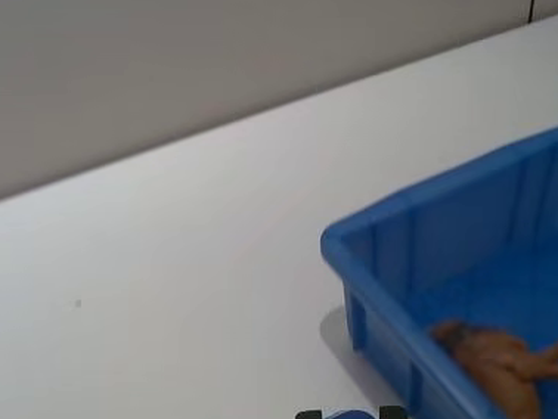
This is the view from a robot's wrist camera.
Operator: How long would a straight line from the box near [539, 168] to the spot at [78, 230] be? Report lengths in mm. Format: JSON
Robot: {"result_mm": 294}
Operator: Depth ordering question: the spot at [225, 30] in front of the box near [539, 168] relative to the camera? Format: JSON
Robot: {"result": false}
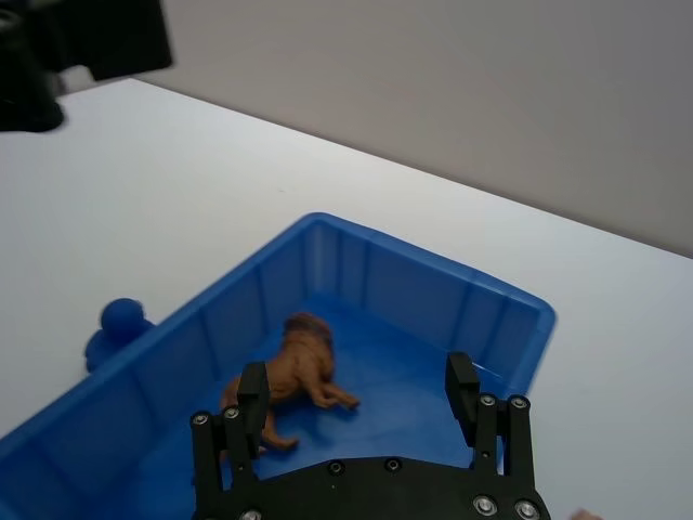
Operator: How long would a straight line from the spot at [309, 402] to the doll near [300, 361] be? Report lengths in mm. Format: JSON
Robot: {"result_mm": 36}
Operator: Depth ordering question: the spot at [210, 125] in front of the ball near [120, 321] relative to the camera? Format: JSON
Robot: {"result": false}
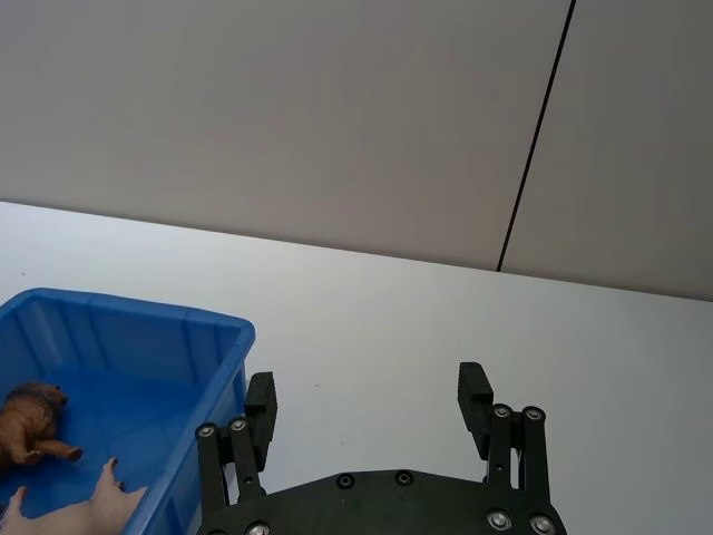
Operator: How long would a straight line from the spot at [601, 144] to the spot at [27, 89] be? Report lengths in mm. Format: JSON
Robot: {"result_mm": 635}
Operator: Depth ordering question: the box near [135, 313] in front of the spot at [539, 371] relative to the camera? Format: JSON
Robot: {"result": true}
